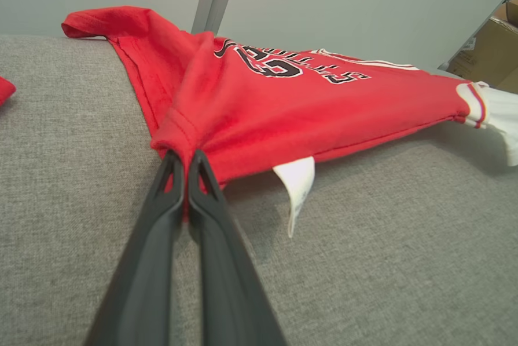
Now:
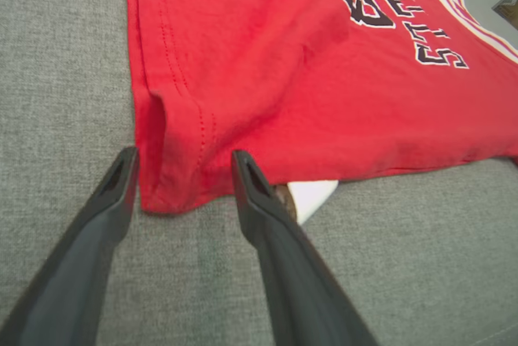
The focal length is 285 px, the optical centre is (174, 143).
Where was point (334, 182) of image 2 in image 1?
moved
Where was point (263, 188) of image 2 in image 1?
on the gripper
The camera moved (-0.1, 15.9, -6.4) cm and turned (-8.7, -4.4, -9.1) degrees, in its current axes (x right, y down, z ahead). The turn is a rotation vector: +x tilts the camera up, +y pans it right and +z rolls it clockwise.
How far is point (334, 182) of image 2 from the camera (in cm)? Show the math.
Same point in image 1: it moved, so can't triangulate
Depth by eye ≈ 13.1 cm
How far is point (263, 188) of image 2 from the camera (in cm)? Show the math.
Same point in image 1: it moves with the camera, so can't triangulate
Depth by eye ≈ 8.8 cm
